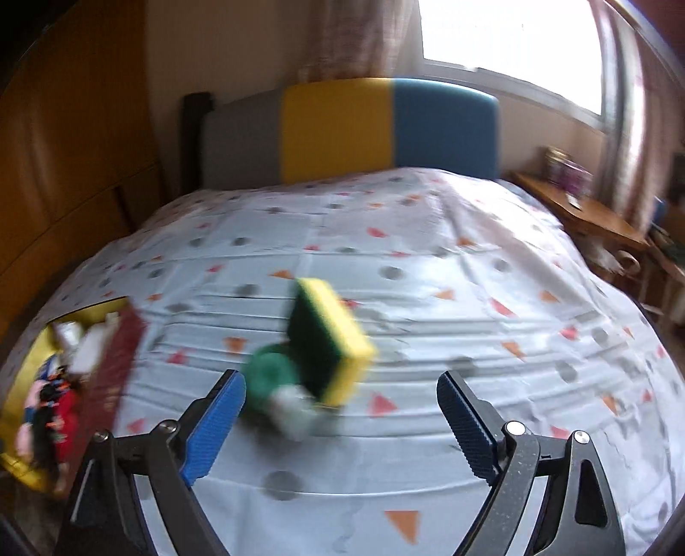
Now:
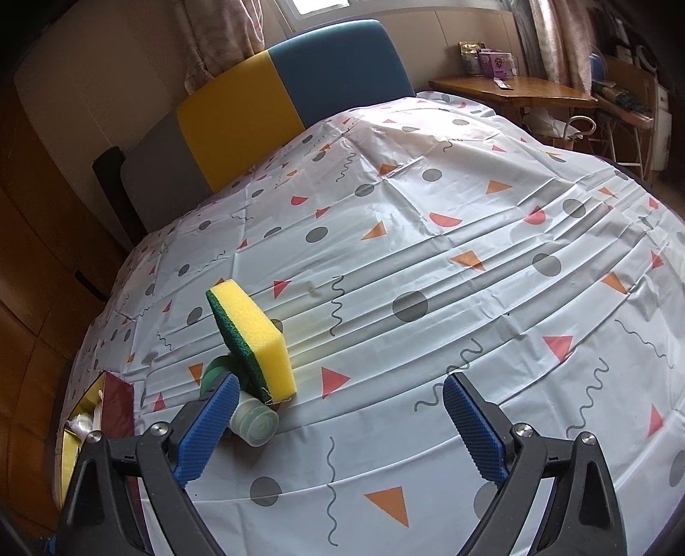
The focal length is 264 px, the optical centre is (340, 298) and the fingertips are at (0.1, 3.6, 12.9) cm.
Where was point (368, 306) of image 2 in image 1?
[428, 354]
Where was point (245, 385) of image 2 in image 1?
[306, 382]
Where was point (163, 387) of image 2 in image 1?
[188, 343]
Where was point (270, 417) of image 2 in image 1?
[311, 419]
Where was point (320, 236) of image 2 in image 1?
[394, 276]
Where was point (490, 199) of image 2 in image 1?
[540, 305]
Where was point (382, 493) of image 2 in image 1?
[399, 513]
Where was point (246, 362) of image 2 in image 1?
[329, 362]
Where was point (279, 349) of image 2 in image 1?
[365, 362]
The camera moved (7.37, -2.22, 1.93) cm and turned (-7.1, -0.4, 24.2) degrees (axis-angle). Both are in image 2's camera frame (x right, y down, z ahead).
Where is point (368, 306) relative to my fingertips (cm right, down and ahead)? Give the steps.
Same point in image 1: (428, 354)
Lens distortion: too large to triangulate
Estimated depth ≈ 23.2 cm
Right of the camera = (x − centre x) × depth ÷ focal length = (368 − 340) × 23.2 ÷ 264 = 2.5 cm
Down from the camera = (y − centre y) × depth ÷ focal length = (306 − 298) × 23.2 ÷ 264 = 0.7 cm
From the fingertips = (right, down, depth) − fingertips = (2.5, 0.7, 23.2) − (0.1, 3.6, 12.9) = (2.4, -2.9, 10.3) cm
Between the fingers? no
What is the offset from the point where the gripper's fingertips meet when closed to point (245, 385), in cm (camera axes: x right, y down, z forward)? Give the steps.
Same point in image 1: (306, 382)
Lens distortion: too large to triangulate
Estimated depth ≈ 19.3 cm
Right of the camera ≈ -7.6 cm
Down from the camera ≈ 7.0 cm
From the fingertips = (right, down, depth) − fingertips = (-7.6, 7.0, 19.3) − (0.1, 3.6, 12.9) = (-7.7, 3.4, 6.4) cm
Between the fingers? no
